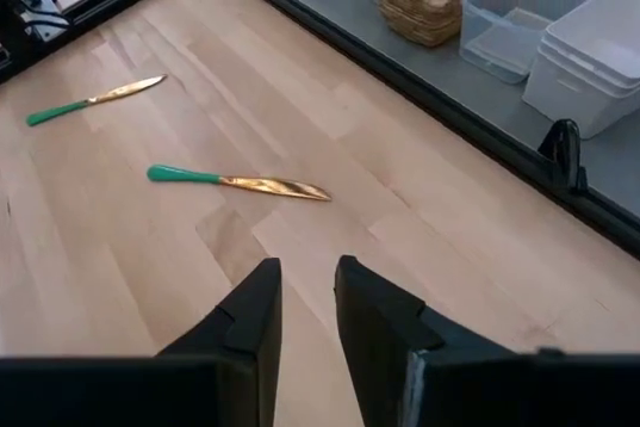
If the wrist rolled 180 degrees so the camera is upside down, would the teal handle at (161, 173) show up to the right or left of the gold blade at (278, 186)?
right
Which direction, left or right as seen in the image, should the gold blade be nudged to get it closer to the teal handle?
left
